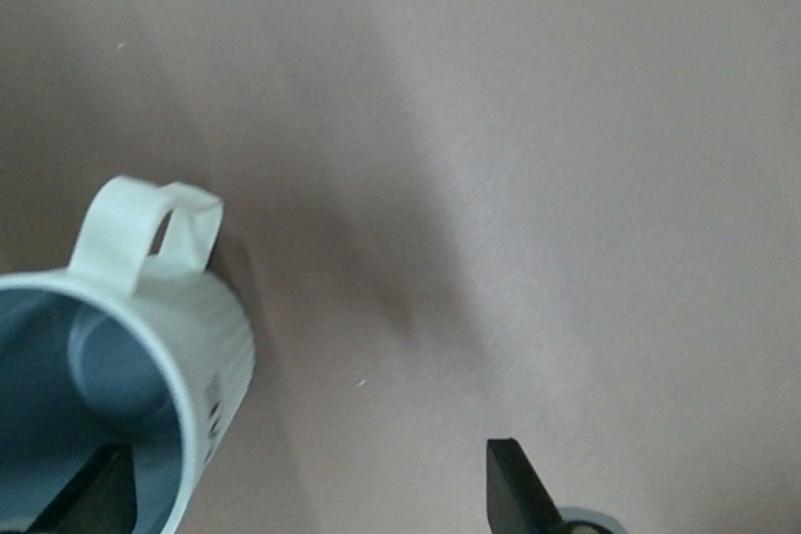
Operator: Which way is the cup at 56,432, left or right of the gripper jaws?
Robot: Looks like left.
